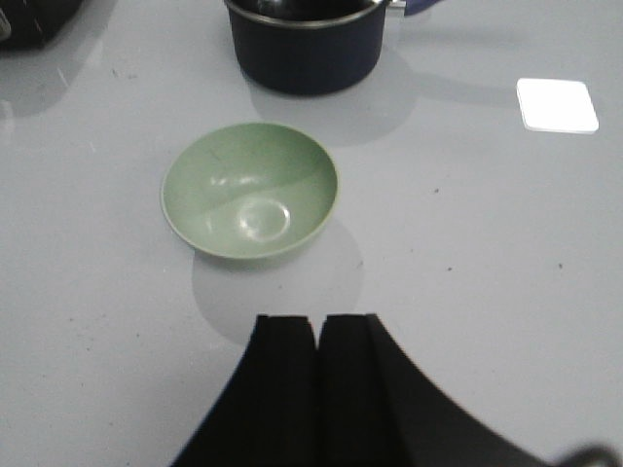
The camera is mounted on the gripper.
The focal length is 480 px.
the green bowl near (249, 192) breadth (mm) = 135
